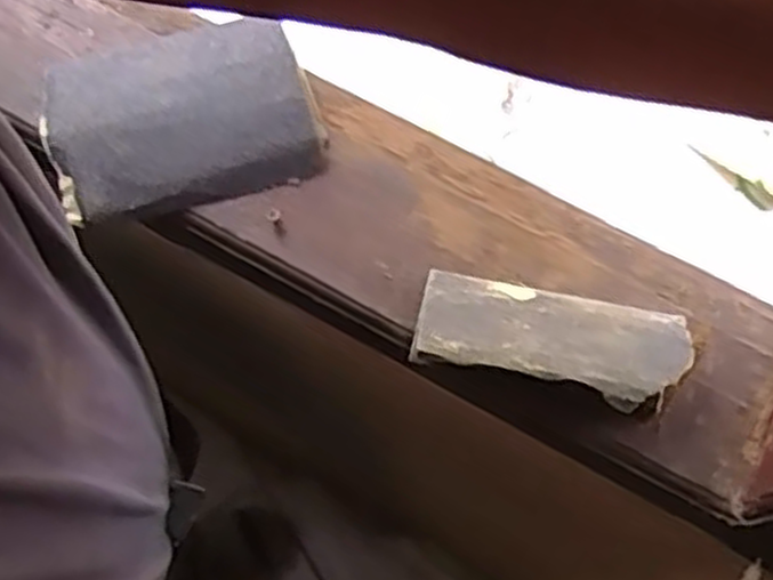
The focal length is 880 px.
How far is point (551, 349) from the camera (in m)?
0.476
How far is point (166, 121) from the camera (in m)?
0.515
